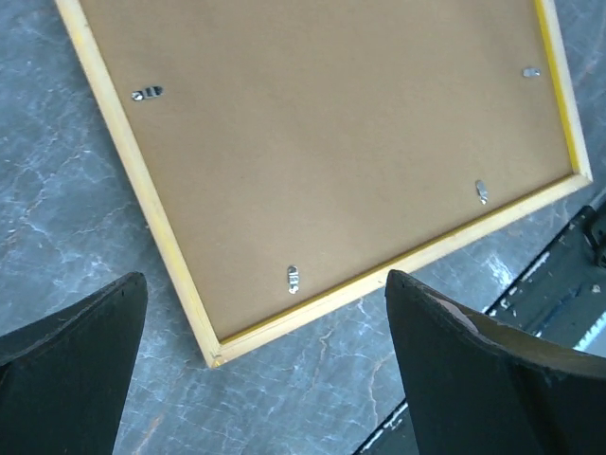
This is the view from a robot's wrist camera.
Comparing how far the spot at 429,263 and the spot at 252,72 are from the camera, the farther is the spot at 429,263.
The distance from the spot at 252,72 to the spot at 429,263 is 25 cm.
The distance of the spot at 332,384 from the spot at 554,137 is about 35 cm.
